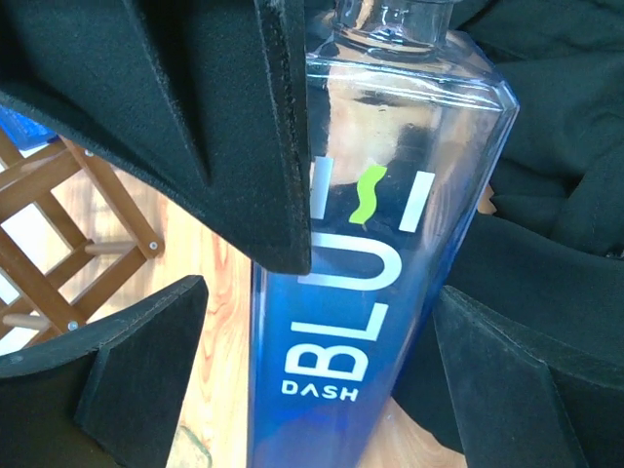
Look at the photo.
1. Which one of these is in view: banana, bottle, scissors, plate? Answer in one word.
Bottle
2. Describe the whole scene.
A glass bottle that fades from clear to deep blue, with white lettering and a small green squiggle, is in the middle of the view among black gripper fingers. Behind it is a light wood-grain surface, with a brown wooden frame on the left and black fabric on the right.
3. How far does the spot at pixel (110, 347) sit from the blue bottle at pixel (359, 292)? (Unit: cm) Number only.
7
4. the spot at pixel (110, 347) further from lens than the spot at pixel (119, 205)
Reply YES or NO.
NO
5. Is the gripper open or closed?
Open, with its fingers spread apart
